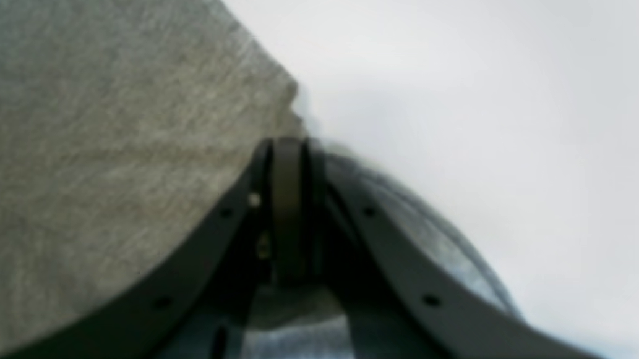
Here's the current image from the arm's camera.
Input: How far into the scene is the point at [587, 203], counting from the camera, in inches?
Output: Looks like 4.3 in.
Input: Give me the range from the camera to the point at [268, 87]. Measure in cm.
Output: About 12.4 cm from the camera.
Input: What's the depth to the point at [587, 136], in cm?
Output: 11.2 cm from the camera.
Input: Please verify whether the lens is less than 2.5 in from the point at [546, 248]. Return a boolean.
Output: False
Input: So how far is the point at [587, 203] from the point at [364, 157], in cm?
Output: It comes to 7.0 cm.
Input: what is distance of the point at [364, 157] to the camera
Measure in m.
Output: Depth: 0.122 m.
